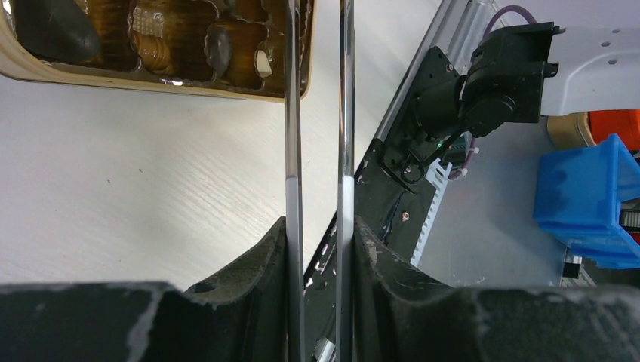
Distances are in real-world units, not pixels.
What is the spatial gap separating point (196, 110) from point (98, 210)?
99 mm

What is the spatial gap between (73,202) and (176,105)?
0.315 ft

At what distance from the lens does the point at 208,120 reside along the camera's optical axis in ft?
0.859

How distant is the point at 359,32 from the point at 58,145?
0.303 meters

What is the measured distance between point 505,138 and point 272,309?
1.838 feet

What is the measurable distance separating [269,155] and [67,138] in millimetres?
143

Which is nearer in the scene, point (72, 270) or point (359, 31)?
point (72, 270)

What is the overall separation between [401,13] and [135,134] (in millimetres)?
348

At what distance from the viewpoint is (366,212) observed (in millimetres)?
348

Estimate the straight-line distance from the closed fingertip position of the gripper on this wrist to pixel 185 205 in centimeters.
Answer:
14.2

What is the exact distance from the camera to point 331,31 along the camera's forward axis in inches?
13.60

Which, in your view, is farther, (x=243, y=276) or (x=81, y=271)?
(x=81, y=271)

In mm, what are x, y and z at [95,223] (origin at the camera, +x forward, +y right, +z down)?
(213, -151, 27)

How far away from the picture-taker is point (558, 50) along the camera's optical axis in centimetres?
27.5

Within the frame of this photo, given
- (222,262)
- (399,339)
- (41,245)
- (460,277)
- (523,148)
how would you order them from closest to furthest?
(399,339) < (41,245) < (222,262) < (460,277) < (523,148)

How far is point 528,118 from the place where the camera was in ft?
0.993

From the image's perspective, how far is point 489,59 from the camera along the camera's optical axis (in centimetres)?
30.2

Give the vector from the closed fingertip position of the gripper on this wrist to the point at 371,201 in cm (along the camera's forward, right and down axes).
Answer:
(20.5, 5.2, 0.3)

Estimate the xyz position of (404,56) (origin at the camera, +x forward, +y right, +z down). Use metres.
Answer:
(0.410, 0.099, -0.159)

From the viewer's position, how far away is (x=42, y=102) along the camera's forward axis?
20.2 cm

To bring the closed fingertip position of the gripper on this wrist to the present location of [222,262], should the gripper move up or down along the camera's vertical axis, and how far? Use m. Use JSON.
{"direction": "down", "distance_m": 0.045}

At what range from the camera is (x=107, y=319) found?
0.107 feet

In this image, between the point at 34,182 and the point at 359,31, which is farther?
the point at 359,31

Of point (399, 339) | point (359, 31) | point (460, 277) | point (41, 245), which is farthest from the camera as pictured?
point (460, 277)

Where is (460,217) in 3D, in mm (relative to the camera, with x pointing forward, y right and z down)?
(445, 185, 48)

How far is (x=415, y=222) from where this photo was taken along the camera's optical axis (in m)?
0.389

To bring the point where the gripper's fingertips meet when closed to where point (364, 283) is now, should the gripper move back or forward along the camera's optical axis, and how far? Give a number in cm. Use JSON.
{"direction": "back", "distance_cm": 6.4}
